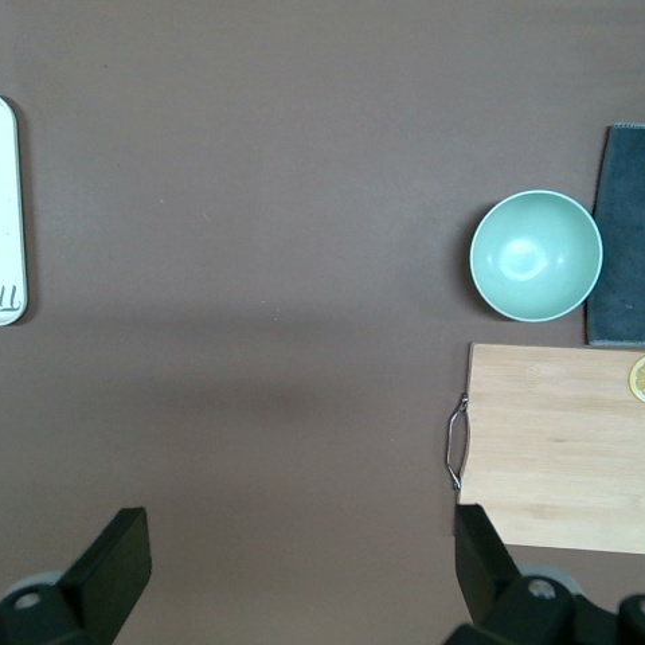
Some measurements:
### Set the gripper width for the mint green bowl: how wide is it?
About 5.2 in

